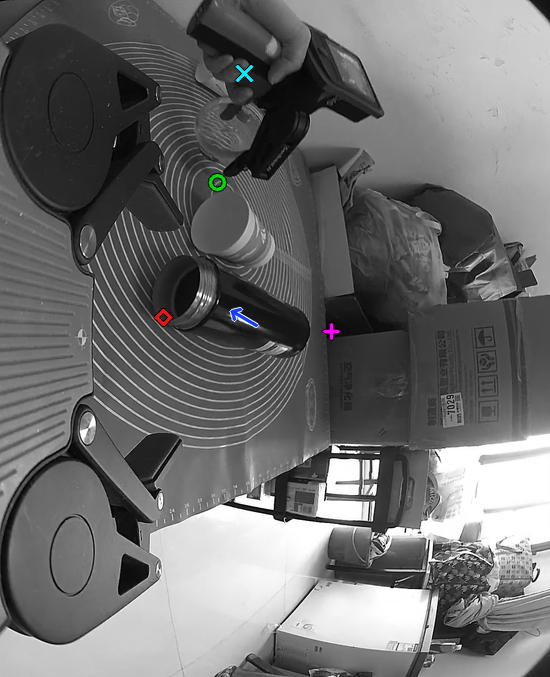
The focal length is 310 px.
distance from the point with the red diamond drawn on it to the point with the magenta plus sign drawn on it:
22.3 inches.
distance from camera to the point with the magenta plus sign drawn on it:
29.5 inches.
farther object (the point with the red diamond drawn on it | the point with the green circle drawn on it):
The point with the green circle drawn on it.
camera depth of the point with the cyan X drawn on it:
7.9 inches.
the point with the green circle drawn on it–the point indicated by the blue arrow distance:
8.1 inches.
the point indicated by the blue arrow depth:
10.3 inches.
